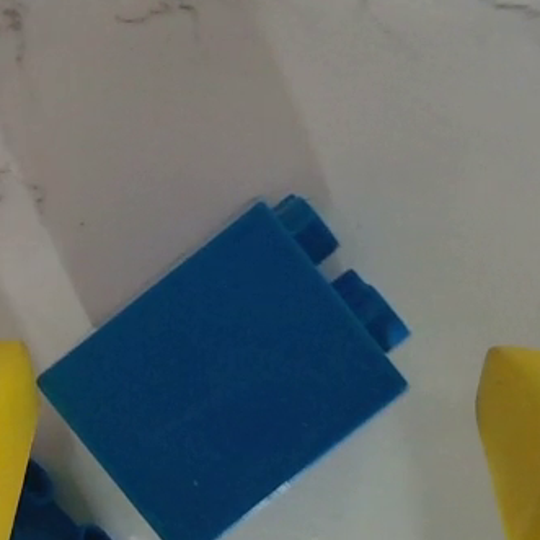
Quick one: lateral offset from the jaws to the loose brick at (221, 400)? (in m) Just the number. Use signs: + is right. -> -0.005
